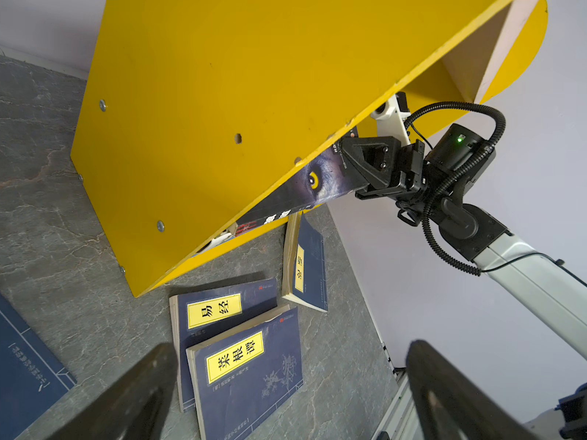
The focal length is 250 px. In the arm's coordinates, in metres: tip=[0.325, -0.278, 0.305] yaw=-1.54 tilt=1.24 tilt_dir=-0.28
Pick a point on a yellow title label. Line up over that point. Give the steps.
Yellow title label: pixel (225, 361)
Where the gripper would land: (103, 400)
Gap right in the picture ≈ 0.124 m
Gap up in the picture ≈ 0.042 m
Picture right, in the arm's axes = (cos(yaw), sin(yaw)) = (cos(-1.54), sin(-1.54)) = (0.031, -1.000)
Picture up, in the arm's axes = (-sin(yaw), cos(yaw)) = (1.000, 0.031)
Move = gap right × picture right + gap up × picture up = 0.124 × (0.031, -1.000) + 0.042 × (1.000, 0.031) = (0.046, -0.123) m
Target = tip + move = (0.325, -0.278) + (0.046, -0.123) = (0.371, -0.401) m
Distance to move = √(0.046² + (-0.123)²) = 0.131 m
Lined up before moving (within 0.02 m)? 0.131 ≥ 0.02, so no
